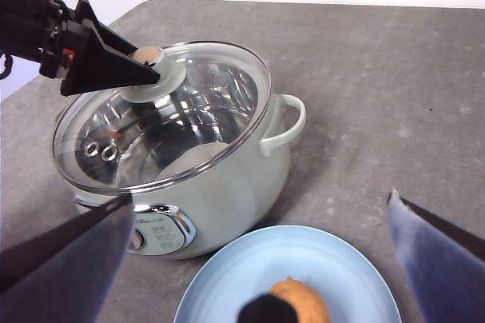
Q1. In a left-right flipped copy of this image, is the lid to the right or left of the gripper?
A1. right

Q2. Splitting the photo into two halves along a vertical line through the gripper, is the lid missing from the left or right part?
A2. right

